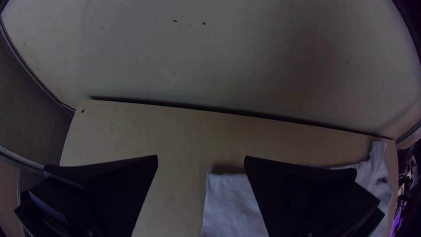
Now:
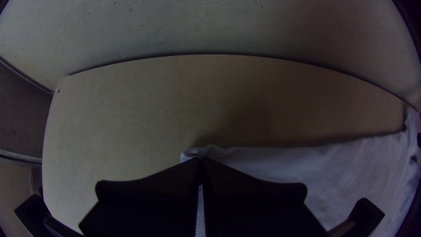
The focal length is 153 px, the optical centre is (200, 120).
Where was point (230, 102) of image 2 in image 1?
[231, 146]
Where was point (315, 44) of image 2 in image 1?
[289, 107]
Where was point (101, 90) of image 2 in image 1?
[135, 124]
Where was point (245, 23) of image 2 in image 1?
[245, 94]
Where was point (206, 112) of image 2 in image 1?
[216, 151]
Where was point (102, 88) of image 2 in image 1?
[136, 122]
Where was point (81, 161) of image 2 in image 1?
hidden
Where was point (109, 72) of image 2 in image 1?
[142, 110]
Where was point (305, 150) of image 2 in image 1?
hidden
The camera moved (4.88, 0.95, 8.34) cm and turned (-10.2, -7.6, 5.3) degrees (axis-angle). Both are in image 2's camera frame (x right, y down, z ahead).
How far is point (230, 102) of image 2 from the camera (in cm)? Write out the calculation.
Same point in image 1: (231, 146)
Lens distortion: small
With the camera's turn undone = (231, 146) rotated by (10.2, 7.6, -5.3) degrees = (253, 115)
Parallax in x = 253 − 230 = 23 px
Pixels from centre = 253 − 200 = 53 px
Depth = (focal length × move right − pixels from centre × move ahead) ÷ parallax = (153 × 4.88 − 53 × 8.34) ÷ 23 = (746.64 − 442.02) ÷ 23 = 304.62 ÷ 23 = 13.2 cm
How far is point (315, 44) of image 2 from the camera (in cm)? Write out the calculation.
Same point in image 1: (289, 107)
Lens distortion: too large to triangulate
Estimated depth ≈ 12.4 cm
